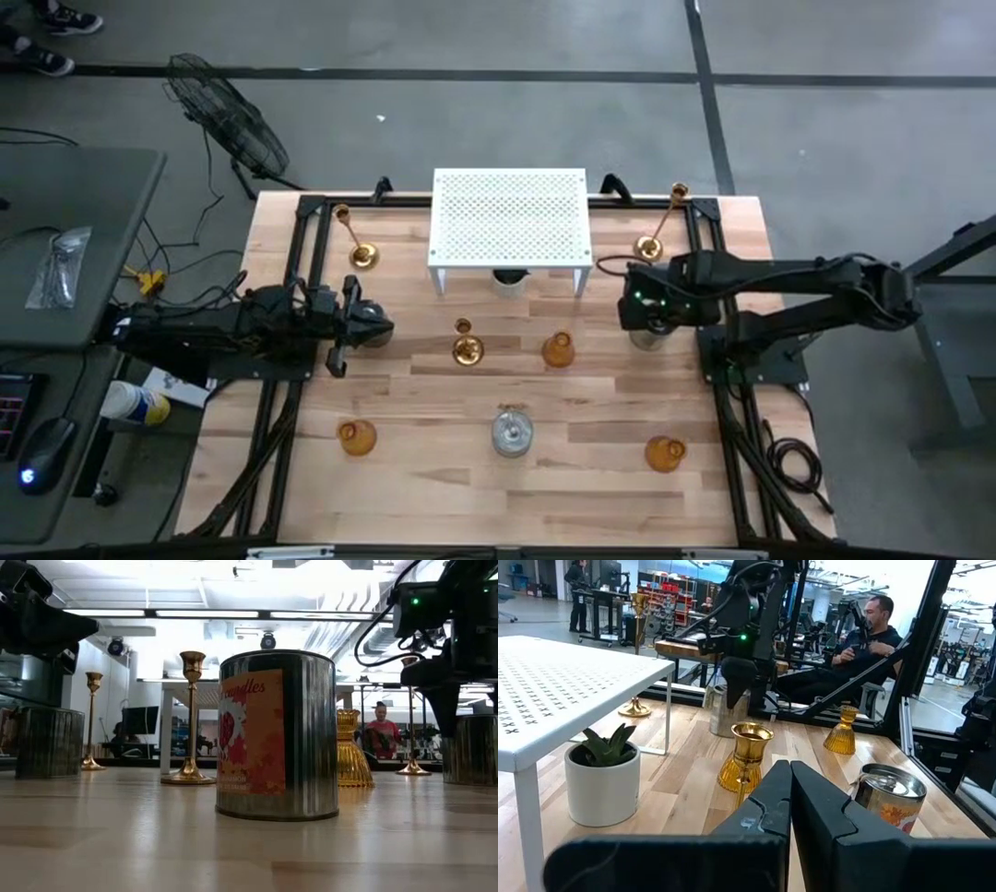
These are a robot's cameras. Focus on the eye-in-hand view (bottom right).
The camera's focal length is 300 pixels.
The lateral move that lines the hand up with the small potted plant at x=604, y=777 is 18.0 cm to the left.
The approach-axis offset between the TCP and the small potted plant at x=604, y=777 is 17.9 cm.
